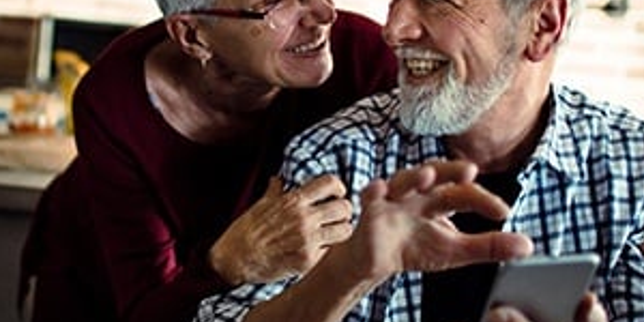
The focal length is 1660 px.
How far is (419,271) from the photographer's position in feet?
5.98

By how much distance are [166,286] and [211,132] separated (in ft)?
0.98

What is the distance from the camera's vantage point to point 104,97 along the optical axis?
90.4 inches

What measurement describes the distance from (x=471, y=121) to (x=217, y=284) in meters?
0.37

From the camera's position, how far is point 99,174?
2255mm

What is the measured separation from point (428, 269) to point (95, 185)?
0.71 metres

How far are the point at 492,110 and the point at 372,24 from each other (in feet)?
1.72

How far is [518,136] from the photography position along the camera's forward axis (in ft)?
6.67

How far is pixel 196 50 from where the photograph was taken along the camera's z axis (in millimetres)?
2302

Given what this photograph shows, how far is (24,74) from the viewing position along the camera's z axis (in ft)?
18.2

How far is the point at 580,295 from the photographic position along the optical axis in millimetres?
1499

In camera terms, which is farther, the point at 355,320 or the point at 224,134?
the point at 224,134

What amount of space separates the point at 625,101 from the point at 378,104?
3.48 meters

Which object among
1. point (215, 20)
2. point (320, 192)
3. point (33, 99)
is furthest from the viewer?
point (33, 99)

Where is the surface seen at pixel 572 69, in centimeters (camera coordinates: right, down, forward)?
(82, -30, 549)

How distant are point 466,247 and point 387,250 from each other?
0.26 feet

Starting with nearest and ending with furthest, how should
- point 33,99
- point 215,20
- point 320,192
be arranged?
point 320,192 < point 215,20 < point 33,99

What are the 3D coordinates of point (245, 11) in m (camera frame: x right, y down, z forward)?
(-0.10, -0.20, 2.24)

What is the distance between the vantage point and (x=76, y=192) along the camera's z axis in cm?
249

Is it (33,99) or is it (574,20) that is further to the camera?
(33,99)

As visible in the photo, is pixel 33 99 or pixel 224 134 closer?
pixel 224 134

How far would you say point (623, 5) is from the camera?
213 inches

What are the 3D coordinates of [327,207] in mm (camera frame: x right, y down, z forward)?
(6, 53, 1909)
